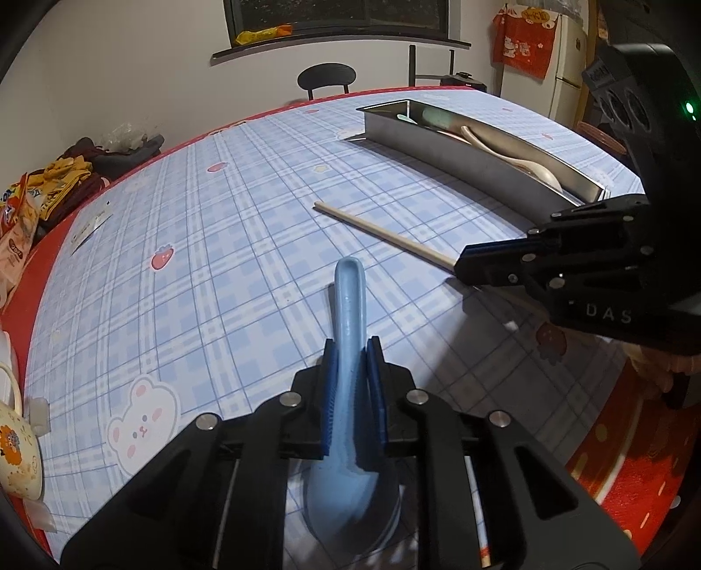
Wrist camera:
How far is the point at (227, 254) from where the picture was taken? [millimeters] 184
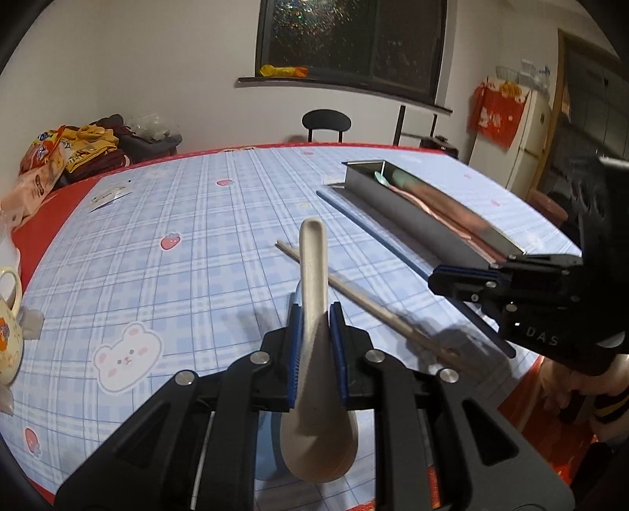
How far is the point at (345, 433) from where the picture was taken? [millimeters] 83
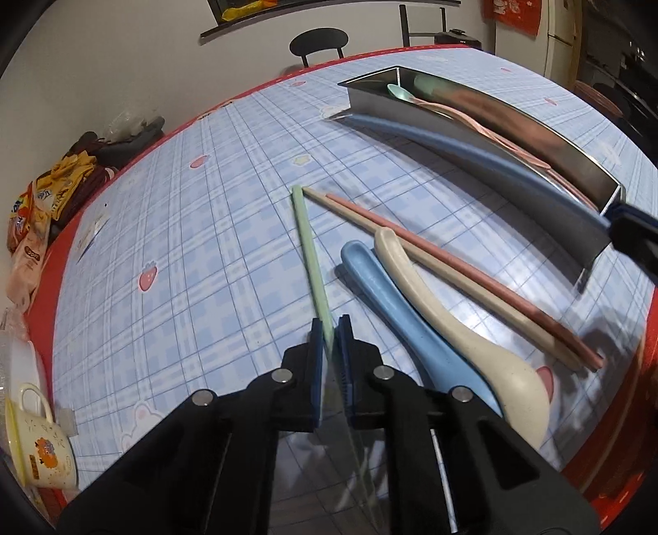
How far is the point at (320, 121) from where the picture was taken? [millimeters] 254
